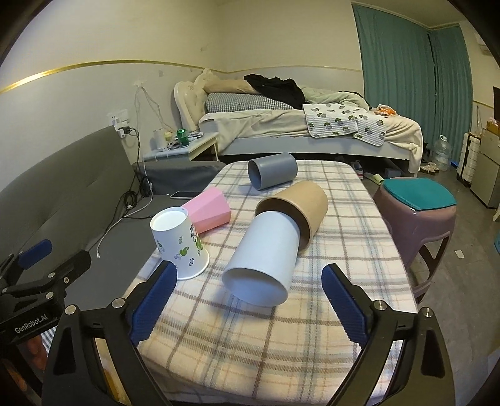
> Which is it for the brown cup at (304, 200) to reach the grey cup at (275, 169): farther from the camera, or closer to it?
farther
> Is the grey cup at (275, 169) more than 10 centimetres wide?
no
